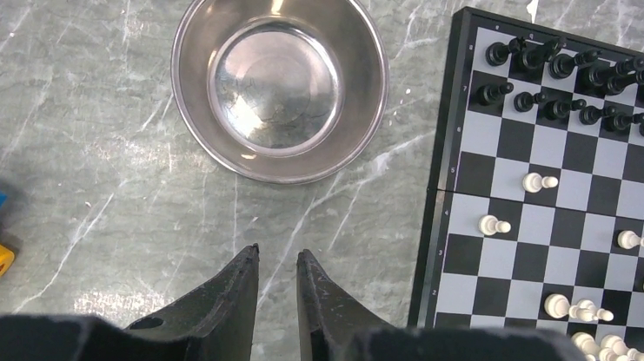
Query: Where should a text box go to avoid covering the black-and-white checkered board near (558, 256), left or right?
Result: left
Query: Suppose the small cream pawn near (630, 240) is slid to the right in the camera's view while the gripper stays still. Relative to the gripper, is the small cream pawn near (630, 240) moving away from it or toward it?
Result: away from it
